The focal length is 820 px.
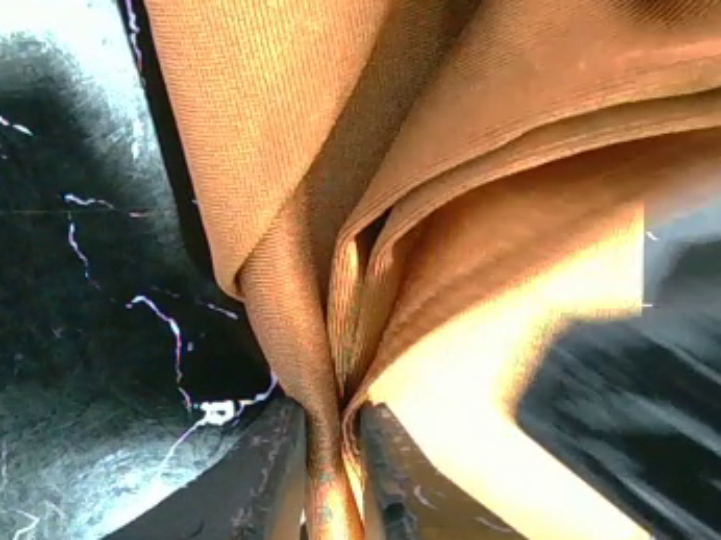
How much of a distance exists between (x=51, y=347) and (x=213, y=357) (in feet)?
0.090

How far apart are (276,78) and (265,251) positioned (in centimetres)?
2.7

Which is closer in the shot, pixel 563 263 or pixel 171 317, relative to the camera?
pixel 171 317

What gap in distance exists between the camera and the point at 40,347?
4.75 inches

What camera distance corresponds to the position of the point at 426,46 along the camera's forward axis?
129mm

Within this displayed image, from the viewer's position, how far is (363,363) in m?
0.138

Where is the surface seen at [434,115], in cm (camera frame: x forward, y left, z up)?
(12.2, -1.1, 2.3)

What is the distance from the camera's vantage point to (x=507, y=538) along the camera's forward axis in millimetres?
85

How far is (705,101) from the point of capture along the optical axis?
0.131 meters

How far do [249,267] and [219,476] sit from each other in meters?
0.035

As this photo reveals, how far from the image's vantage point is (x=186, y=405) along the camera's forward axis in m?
0.138

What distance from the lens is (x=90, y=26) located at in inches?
4.30

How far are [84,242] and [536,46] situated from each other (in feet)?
0.237

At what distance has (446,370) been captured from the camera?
152 millimetres

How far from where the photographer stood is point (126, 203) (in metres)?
0.120

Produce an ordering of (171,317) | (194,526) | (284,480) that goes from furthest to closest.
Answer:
(171,317) → (284,480) → (194,526)

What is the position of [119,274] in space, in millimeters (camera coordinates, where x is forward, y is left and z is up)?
(123, 37, -1)

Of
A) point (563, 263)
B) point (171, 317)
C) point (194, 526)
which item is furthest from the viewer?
point (563, 263)

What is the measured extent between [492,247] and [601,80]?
31 millimetres

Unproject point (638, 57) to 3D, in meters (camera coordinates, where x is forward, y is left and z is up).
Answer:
(0.125, -0.042, 0.032)

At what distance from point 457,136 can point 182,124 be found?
39 mm

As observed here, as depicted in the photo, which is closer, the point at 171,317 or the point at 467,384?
the point at 171,317

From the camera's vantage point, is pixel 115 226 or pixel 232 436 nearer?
pixel 115 226
